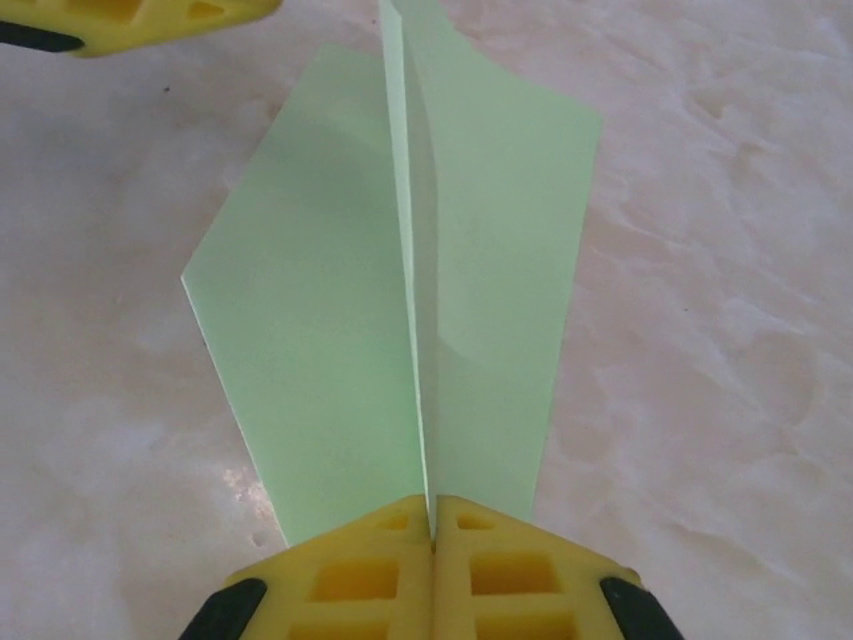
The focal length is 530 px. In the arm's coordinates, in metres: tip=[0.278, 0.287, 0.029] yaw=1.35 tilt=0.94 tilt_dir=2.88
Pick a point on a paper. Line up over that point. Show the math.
Paper: pixel (295, 274)
Going straight down, the gripper lands at: (423, 536)
Gap right in the image ≈ -0.034 m
Gap up in the image ≈ 0.063 m
Image right, in the arm's axes = (cos(yaw), sin(yaw)) = (cos(1.35), sin(1.35)) = (0.219, 0.976)
Image up, in the arm's axes = (-sin(yaw), cos(yaw)) = (-0.976, 0.219)
Move = gap right × image right + gap up × image up = -0.034 × (0.219, 0.976) + 0.063 × (-0.976, 0.219) = (-0.069, -0.019) m
Target = tip + move = (0.278, 0.287) + (-0.069, -0.019) = (0.209, 0.268) m
Length of the move = √((-0.069)² + (-0.019)²) = 0.072 m
Lined up to begin with (within 0.02 m)? 0.072 ≥ 0.02, so no
